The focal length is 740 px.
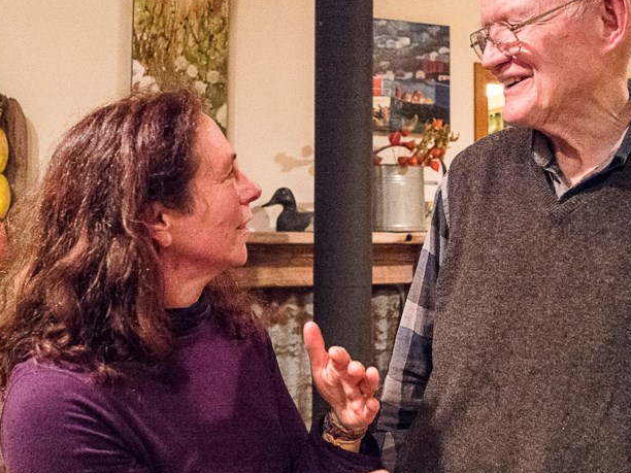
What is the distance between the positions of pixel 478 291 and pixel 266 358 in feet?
1.04

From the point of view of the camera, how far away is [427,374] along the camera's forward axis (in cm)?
107

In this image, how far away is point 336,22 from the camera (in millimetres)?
1896

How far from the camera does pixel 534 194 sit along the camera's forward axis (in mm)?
927

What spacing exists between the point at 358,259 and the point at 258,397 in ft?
3.13

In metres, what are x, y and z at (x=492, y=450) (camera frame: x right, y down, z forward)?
(0.22, 0.26, 0.90)

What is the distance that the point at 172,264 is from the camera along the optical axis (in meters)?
0.97

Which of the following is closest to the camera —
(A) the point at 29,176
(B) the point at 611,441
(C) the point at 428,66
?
(B) the point at 611,441

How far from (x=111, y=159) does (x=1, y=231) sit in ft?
3.53

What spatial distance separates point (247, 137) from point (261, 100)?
124 millimetres

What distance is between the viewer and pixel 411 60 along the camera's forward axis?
243 centimetres

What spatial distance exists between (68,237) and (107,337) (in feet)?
0.45

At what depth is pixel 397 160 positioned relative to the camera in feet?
7.82

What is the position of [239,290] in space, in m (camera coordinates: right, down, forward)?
(-0.11, 0.08, 1.13)

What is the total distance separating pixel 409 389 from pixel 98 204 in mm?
494

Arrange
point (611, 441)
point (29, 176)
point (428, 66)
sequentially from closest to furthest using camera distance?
point (611, 441), point (29, 176), point (428, 66)

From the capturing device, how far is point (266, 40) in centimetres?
229

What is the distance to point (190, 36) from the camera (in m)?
2.16

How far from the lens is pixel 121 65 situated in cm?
213

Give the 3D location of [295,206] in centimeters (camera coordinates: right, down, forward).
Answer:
(-6, -9, 219)

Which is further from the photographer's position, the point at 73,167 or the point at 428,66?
the point at 428,66

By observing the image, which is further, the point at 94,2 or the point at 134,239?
the point at 94,2
